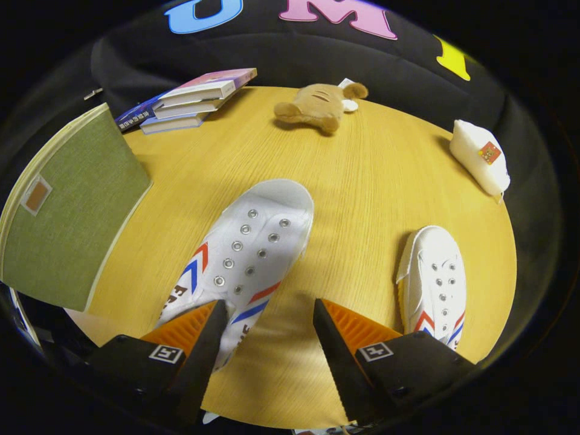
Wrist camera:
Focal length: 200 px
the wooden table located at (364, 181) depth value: 10.4 inches
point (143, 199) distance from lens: 9.5 inches
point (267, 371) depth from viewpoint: 5.1 inches
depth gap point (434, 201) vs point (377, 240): 1.5 inches
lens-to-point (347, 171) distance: 10.8 inches
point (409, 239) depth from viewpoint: 7.6 inches
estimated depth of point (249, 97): 17.8 inches
